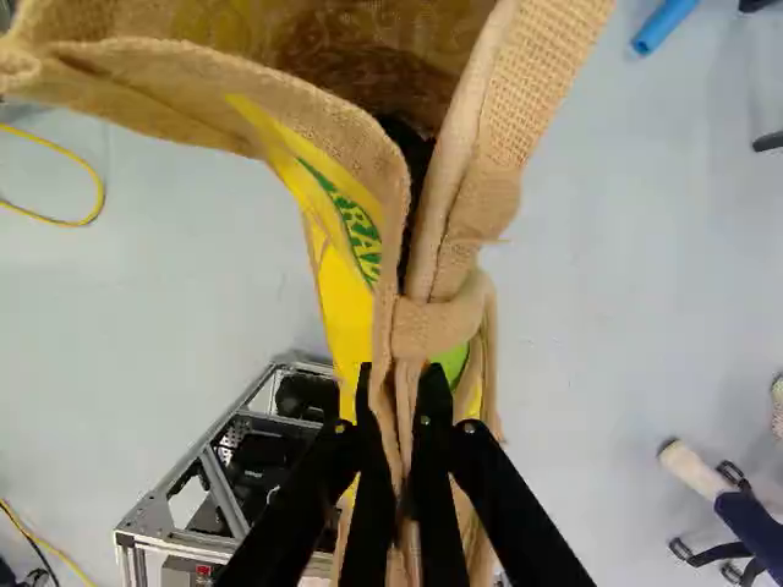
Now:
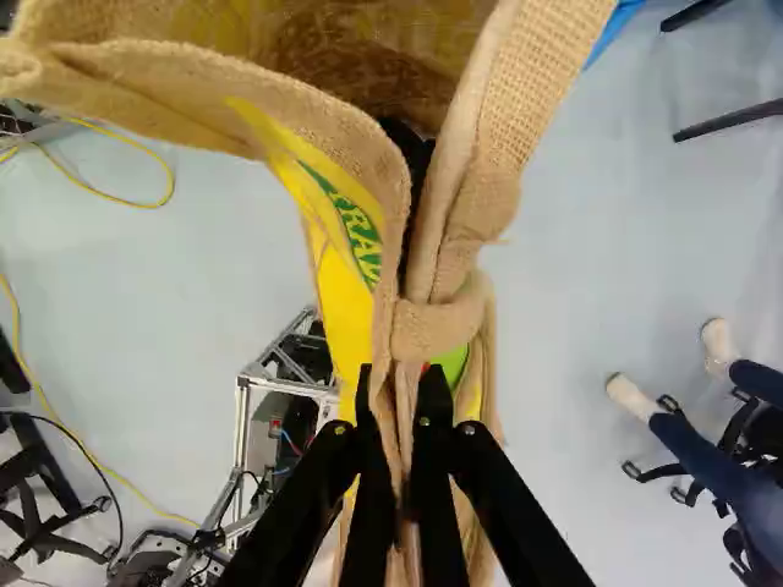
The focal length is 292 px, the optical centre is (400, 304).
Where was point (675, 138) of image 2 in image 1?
[756, 148]
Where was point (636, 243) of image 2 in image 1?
[705, 279]
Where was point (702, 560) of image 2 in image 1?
out of view
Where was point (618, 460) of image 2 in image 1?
[666, 538]
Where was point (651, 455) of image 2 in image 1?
[704, 531]
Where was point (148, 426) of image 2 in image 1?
[82, 496]
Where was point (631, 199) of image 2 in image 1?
[701, 224]
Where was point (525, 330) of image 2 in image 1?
[561, 387]
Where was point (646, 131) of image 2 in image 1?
[721, 138]
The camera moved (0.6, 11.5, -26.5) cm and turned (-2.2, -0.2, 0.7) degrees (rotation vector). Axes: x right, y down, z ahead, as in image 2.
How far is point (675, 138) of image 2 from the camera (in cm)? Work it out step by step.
Match in image 1: (756, 148)
Lens distortion: too large to triangulate
Depth by eye ~ 99.6 cm
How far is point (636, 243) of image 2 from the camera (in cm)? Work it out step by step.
Match in image 1: (705, 279)
Lens distortion: too large to triangulate
Depth by eye ~ 111.0 cm
